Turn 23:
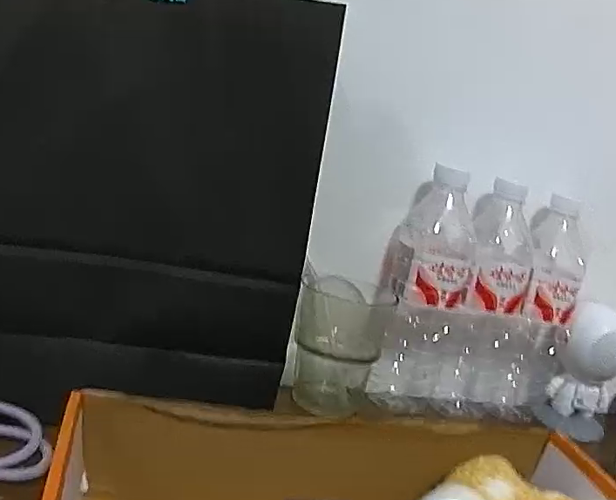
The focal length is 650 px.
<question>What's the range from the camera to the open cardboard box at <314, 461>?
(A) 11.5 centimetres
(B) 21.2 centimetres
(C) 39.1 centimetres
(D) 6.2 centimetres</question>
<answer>C</answer>
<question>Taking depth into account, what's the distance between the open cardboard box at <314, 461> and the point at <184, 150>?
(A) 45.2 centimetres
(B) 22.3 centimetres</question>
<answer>B</answer>
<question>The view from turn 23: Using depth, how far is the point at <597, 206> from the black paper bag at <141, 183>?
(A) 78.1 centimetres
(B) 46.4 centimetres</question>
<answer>B</answer>
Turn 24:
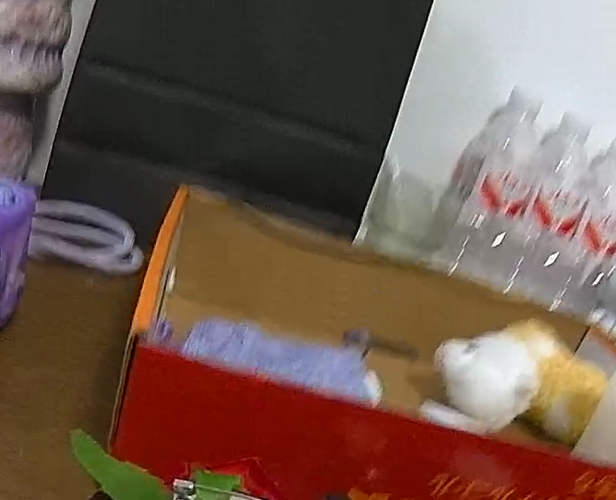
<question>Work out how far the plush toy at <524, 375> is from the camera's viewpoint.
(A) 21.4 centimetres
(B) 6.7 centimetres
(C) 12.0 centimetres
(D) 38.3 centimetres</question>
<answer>D</answer>
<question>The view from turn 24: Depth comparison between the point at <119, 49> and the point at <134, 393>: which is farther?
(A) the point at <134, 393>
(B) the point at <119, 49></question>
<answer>B</answer>
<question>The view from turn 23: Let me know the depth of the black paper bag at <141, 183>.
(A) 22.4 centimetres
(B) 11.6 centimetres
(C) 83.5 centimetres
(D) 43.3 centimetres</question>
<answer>D</answer>
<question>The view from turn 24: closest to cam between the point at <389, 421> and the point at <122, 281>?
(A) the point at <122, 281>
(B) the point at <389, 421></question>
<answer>B</answer>
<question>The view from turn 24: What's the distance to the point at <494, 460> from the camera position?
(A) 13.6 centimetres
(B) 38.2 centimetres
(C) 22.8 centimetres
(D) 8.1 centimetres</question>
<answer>C</answer>
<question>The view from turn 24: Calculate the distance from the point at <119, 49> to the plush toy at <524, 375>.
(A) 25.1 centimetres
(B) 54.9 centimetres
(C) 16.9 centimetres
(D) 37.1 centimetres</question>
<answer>D</answer>
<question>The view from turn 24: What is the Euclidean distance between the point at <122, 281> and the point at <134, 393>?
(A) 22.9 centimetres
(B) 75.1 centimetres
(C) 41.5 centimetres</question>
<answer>A</answer>
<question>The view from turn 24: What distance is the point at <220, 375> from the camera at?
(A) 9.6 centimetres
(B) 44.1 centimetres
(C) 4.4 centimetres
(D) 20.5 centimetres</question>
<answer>D</answer>
